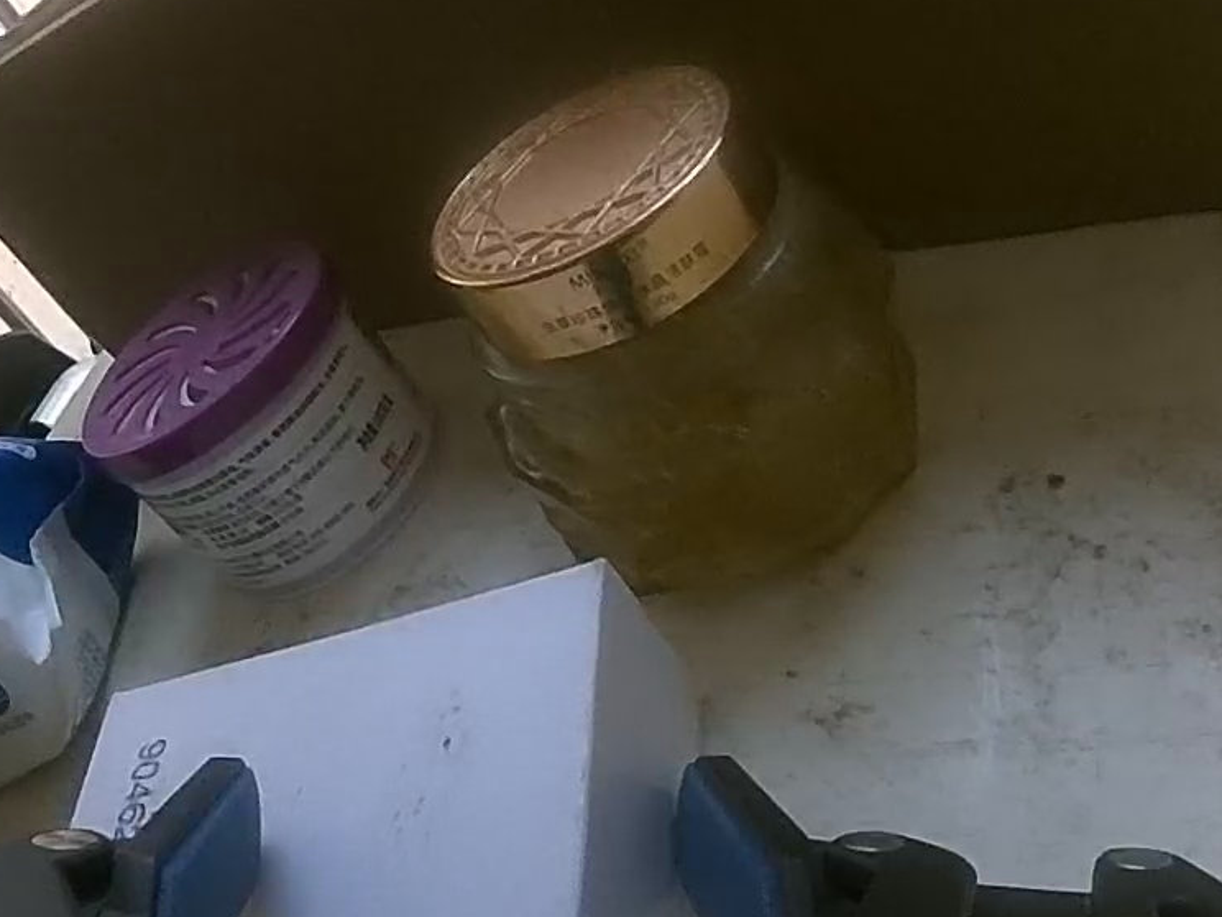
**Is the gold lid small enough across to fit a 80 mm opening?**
Yes

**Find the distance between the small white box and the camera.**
133 mm

